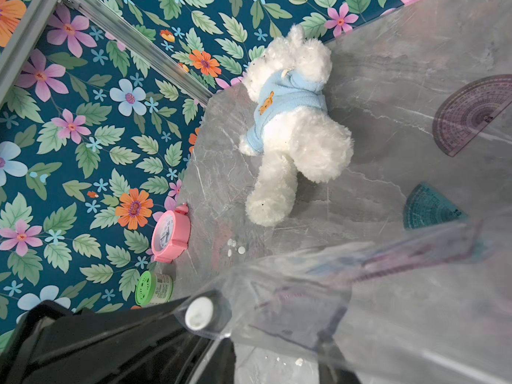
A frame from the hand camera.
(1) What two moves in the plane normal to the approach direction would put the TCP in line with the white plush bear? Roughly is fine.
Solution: Right by 0.04 m and up by 0.02 m
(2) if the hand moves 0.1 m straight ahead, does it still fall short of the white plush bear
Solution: Yes
